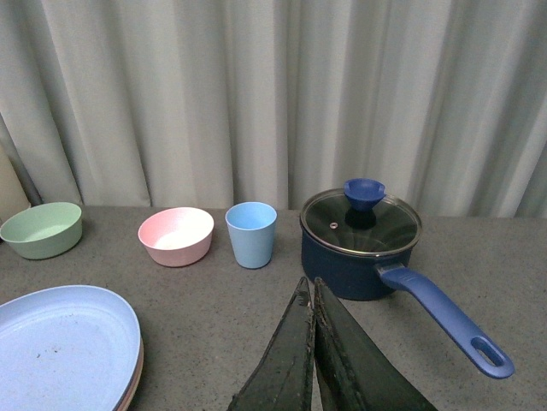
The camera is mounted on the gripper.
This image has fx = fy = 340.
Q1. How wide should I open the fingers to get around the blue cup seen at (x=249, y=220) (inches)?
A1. I'd estimate 2.6 inches.

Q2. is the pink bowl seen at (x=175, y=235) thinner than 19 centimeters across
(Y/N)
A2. Y

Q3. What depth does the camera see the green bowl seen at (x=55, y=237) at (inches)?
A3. It's roughly 21.5 inches from the lens.

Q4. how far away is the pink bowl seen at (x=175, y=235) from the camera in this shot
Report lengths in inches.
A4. Maybe 23.6 inches.

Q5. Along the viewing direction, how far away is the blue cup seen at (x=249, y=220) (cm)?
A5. Its depth is about 55.8 centimeters.

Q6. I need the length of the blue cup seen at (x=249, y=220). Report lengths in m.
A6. About 0.105 meters, I think.

